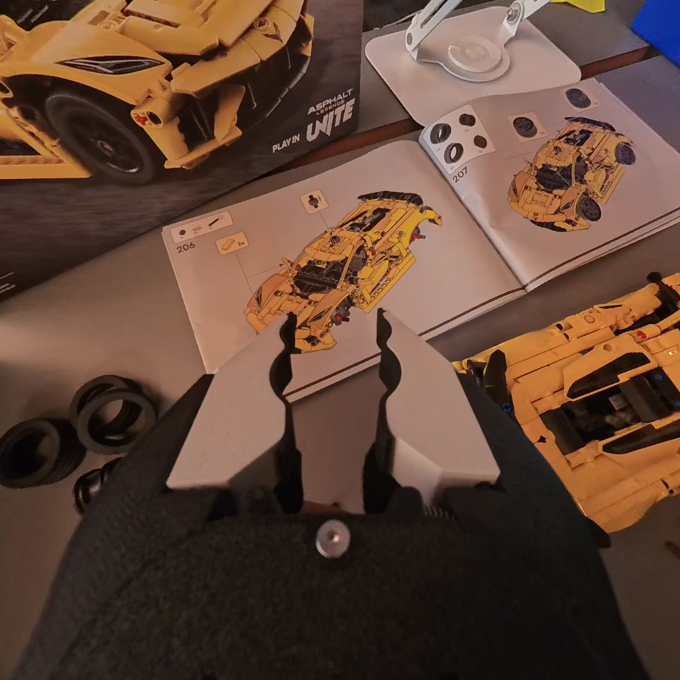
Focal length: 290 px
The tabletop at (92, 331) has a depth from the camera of 23.1 cm.
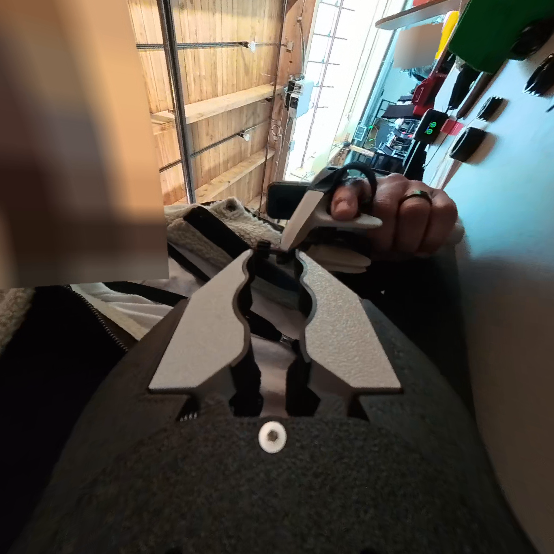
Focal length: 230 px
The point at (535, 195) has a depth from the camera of 17.3 cm.
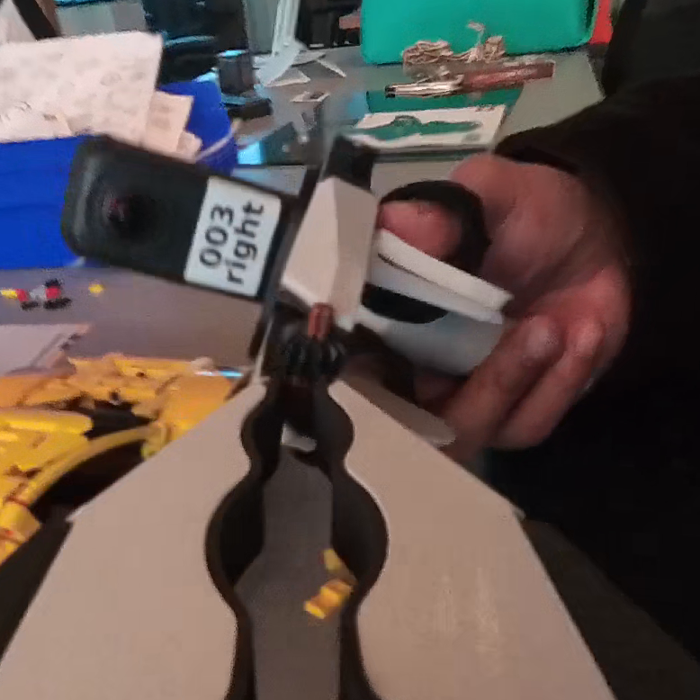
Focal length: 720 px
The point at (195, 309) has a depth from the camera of 50.0 cm.
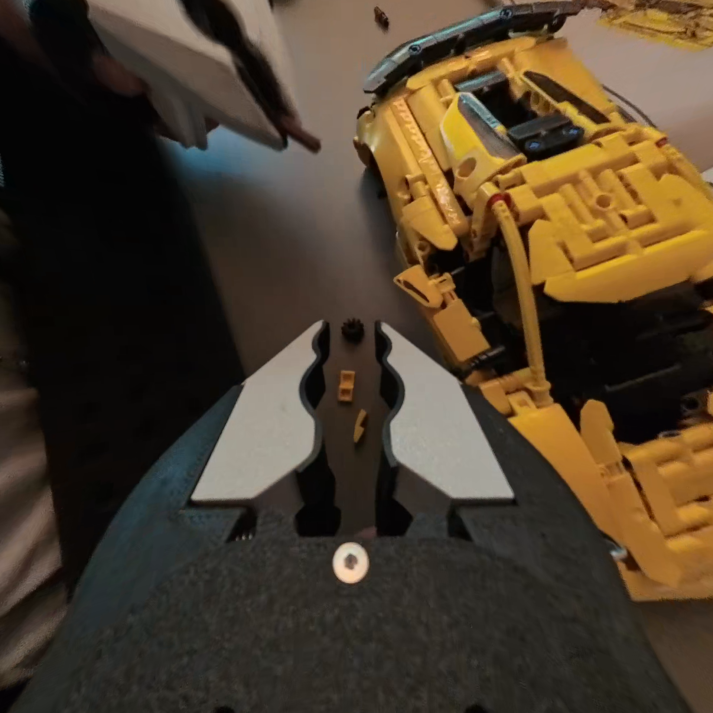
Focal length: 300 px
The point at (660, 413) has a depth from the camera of 12.0 cm.
